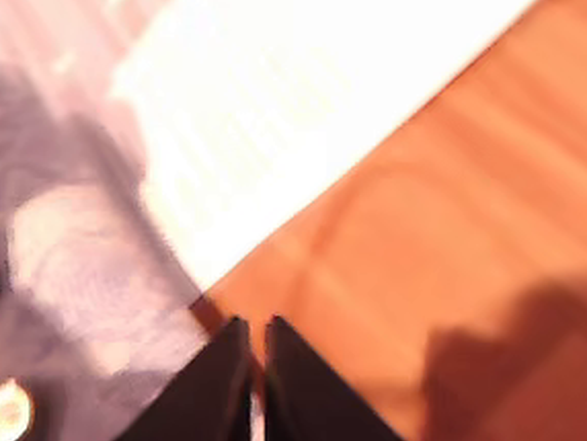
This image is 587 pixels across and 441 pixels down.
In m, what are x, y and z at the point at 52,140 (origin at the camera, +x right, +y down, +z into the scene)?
(-0.081, -0.027, 0.309)

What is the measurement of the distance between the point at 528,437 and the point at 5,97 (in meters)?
0.212

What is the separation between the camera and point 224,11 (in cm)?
29.5

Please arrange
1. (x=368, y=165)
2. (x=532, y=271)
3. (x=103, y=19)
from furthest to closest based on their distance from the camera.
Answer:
(x=103, y=19) > (x=368, y=165) > (x=532, y=271)

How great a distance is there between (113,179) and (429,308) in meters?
0.116

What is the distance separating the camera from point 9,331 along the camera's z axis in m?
0.216

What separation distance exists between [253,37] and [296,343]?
182 millimetres

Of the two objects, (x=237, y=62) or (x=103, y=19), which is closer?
(x=237, y=62)

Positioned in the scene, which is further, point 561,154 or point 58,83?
point 58,83

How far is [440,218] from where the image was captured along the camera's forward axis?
0.806 ft

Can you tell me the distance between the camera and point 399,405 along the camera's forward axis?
0.790 ft

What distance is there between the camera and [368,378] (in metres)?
0.246

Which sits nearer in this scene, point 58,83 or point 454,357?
point 454,357

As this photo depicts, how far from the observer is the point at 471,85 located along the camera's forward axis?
24.9 centimetres

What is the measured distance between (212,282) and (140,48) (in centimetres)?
8.8

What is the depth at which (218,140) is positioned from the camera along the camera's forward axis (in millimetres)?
284

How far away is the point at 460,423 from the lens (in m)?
0.233

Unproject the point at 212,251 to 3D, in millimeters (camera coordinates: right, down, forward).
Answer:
(-24, 9, 277)

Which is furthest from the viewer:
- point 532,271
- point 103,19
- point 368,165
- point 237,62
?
point 103,19

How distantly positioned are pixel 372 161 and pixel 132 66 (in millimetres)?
97

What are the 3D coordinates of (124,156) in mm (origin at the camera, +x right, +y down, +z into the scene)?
(-56, -21, 301)

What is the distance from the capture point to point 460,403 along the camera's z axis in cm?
23.4

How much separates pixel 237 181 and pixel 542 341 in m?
0.099
